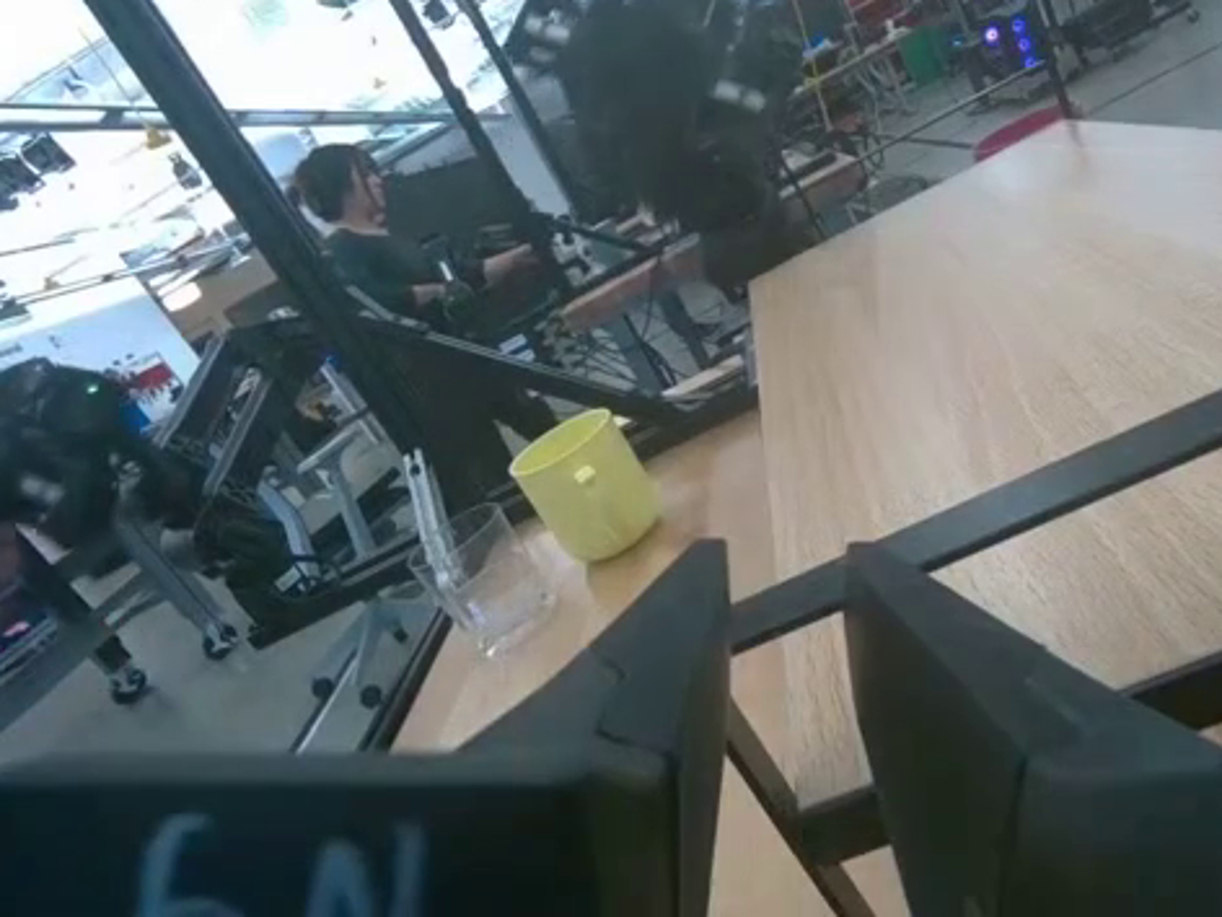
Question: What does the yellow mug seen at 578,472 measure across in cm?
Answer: Approximately 8.1 centimetres.

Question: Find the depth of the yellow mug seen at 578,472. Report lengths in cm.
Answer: Roughly 59.0 centimetres from the viewpoint.

